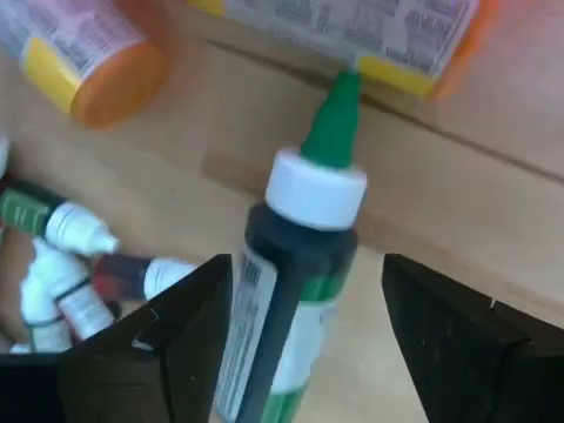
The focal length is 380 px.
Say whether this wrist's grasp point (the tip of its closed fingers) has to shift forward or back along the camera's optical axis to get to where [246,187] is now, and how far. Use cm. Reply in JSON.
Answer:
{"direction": "forward", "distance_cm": 2.8}

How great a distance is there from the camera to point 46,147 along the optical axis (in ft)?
0.507

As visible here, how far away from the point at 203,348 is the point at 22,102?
13.4cm

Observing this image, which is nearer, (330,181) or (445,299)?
(445,299)

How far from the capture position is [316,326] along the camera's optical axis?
0.378ft

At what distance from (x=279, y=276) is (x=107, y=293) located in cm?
8.3

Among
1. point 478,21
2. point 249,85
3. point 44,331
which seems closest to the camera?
point 478,21

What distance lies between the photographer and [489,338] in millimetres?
63

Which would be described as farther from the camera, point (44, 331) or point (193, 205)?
point (44, 331)

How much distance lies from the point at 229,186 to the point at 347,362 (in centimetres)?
8.3

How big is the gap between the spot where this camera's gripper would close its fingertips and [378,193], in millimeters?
36

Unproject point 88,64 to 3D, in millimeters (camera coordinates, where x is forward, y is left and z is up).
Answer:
(101, 52, 39)

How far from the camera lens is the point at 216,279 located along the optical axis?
8.7 cm

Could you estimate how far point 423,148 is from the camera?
0.383 ft

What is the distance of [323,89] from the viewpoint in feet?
0.390

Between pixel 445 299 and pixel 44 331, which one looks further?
pixel 44 331

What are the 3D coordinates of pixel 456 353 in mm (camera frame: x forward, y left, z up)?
(72, -33, -27)

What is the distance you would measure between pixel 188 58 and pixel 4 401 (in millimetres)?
114

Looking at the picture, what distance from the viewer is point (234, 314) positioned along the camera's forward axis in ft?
0.390

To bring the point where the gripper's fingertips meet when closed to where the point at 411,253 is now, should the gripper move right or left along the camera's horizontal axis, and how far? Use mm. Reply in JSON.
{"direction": "right", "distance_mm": 34}

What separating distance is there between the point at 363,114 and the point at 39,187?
0.418 ft

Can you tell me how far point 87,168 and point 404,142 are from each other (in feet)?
0.398

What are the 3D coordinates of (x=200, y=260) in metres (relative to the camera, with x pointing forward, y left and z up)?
(0.153, 0.033, -0.019)

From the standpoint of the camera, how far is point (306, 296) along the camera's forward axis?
10.8cm

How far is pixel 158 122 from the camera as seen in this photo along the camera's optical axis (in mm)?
138

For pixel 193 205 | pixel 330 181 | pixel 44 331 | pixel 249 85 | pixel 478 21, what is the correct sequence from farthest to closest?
pixel 44 331, pixel 193 205, pixel 249 85, pixel 330 181, pixel 478 21

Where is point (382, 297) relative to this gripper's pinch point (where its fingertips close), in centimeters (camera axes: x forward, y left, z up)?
(2.8, -2.6, -1.3)
